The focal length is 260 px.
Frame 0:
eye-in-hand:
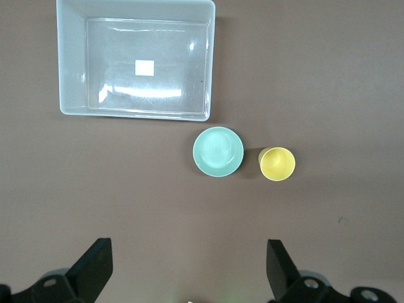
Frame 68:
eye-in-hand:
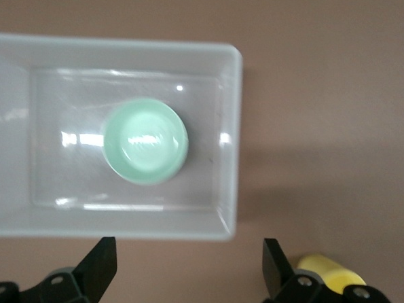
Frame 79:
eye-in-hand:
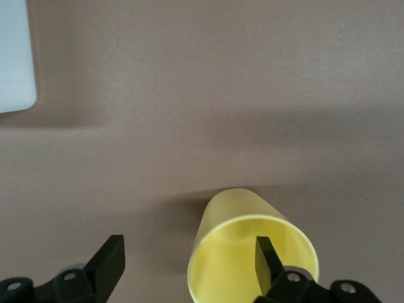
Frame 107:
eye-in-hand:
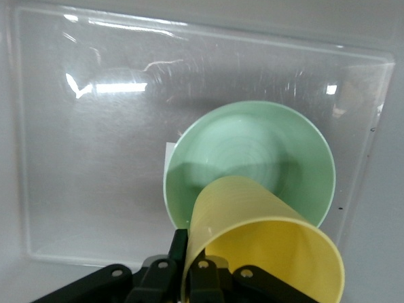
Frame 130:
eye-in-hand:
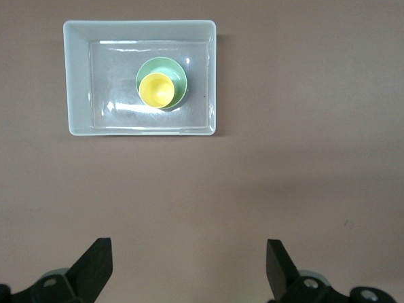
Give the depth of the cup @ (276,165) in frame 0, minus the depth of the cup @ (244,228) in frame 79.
403 millimeters

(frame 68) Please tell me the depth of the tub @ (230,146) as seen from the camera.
343 millimeters

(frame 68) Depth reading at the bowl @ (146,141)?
415 millimeters

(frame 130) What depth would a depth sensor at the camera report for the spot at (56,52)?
652 millimeters

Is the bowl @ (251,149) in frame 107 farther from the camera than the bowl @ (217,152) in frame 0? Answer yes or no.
no

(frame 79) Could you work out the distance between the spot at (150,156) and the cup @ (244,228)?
102 millimeters

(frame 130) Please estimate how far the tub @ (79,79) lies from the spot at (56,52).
117 millimeters

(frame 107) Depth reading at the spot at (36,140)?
216 millimeters

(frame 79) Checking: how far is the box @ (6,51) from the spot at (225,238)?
231 millimeters

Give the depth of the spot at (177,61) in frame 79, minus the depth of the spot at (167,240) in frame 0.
-493 millimeters

